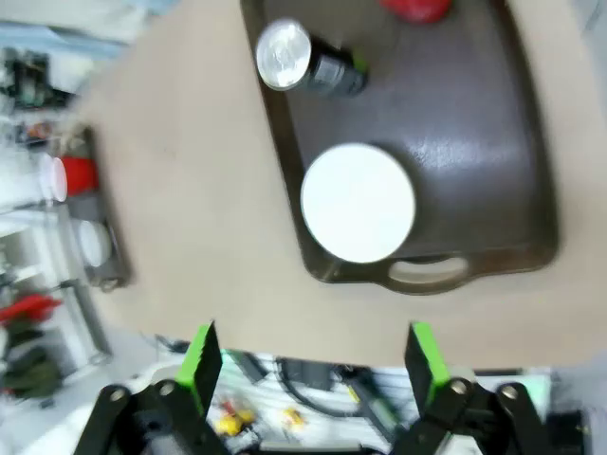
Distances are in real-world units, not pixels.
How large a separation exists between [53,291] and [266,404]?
11.336 feet

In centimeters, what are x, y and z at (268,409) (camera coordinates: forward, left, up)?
(82.4, 10.4, -45.8)

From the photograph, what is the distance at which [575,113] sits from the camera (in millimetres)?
237

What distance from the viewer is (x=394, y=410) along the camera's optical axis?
605 mm

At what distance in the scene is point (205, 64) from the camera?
434 mm

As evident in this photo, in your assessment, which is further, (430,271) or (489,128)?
(430,271)

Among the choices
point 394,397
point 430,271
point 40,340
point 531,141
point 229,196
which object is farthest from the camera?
point 40,340

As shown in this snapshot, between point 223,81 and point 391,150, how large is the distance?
249mm

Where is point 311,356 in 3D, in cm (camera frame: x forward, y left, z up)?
(48.8, -0.5, -18.0)

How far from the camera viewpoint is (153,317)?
712mm

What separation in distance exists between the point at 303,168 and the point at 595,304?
367 millimetres

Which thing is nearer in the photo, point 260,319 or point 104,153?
point 260,319

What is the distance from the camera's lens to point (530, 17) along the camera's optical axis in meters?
0.230

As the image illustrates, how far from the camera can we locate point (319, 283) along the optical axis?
441 mm

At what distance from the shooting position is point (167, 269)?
0.621 metres

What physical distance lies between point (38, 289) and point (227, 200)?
369.9cm

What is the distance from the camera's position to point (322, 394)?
704 mm

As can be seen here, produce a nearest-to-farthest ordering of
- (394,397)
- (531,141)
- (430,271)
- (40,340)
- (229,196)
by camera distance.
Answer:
(531,141)
(430,271)
(229,196)
(394,397)
(40,340)

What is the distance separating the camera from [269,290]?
491mm

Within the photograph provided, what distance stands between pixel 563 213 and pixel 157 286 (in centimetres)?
69.1

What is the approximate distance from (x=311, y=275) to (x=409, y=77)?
245mm

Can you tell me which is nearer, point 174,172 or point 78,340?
point 174,172

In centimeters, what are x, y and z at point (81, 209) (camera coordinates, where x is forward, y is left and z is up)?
(77.4, 60.1, 6.7)
